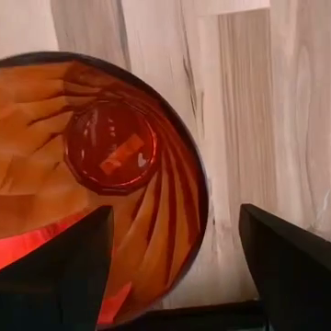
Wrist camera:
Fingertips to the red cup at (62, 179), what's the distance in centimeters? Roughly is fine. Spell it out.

Twelve centimetres.

